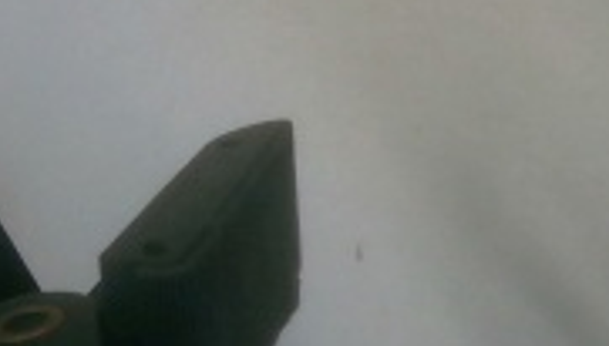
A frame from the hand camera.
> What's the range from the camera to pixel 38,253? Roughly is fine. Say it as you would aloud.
Nineteen centimetres
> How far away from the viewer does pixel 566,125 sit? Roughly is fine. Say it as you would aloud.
Seventeen centimetres
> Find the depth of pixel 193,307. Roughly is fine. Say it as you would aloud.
Seven centimetres
